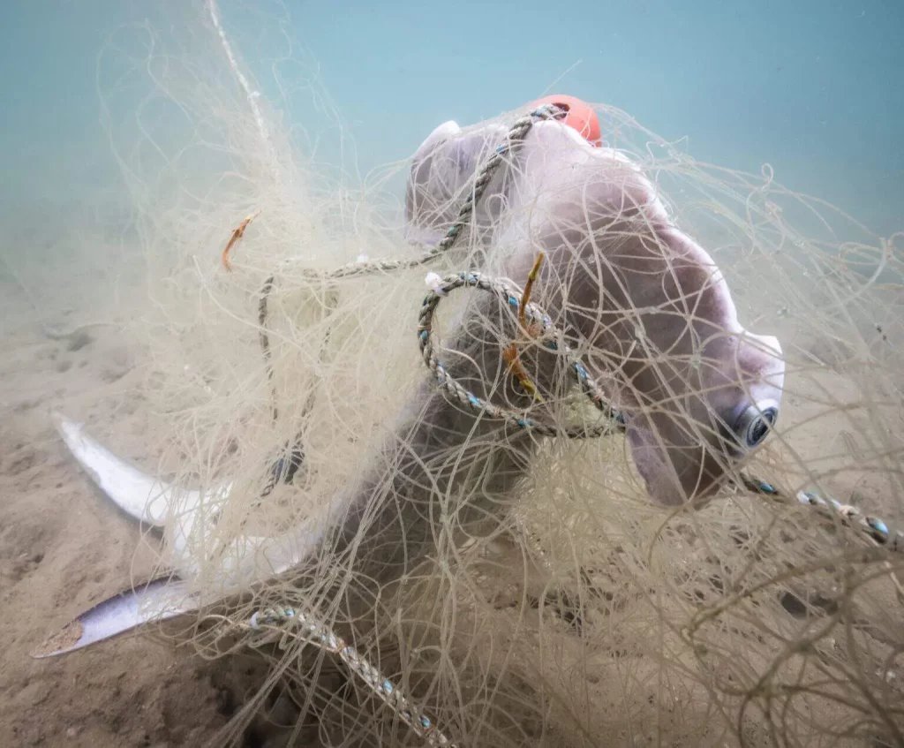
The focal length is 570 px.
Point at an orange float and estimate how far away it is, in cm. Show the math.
Location: (576, 116)
Edges: (544, 96), (601, 136)
Size in pixels = √((601 − 544)² + (136 − 96)²) = 70 px
Real size ≈ 5.6 cm
Depth = focal length × real size / size in pixels = 570 × 5.6 / 70 = 45.6 cm
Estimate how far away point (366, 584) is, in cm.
52.8
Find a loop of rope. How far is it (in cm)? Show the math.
Location: (548, 341)
Edges: (426, 294), (609, 432)
Size in pixels = √((609 − 426)² + (432 − 294)²) = 229 px
Real size ≈ 16.0 cm
Depth = focal length × real size / size in pixels = 570 × 16.0 / 229 = 39.8 cm
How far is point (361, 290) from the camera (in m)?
0.53
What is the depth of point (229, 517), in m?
0.56
